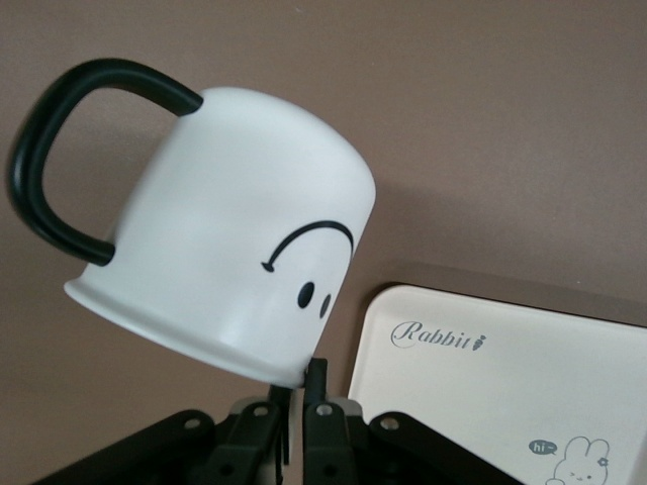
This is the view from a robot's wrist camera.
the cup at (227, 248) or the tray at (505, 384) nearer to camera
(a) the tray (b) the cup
(b) the cup

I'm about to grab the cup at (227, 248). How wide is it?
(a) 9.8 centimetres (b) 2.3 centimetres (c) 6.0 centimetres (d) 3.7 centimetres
(a) 9.8 centimetres

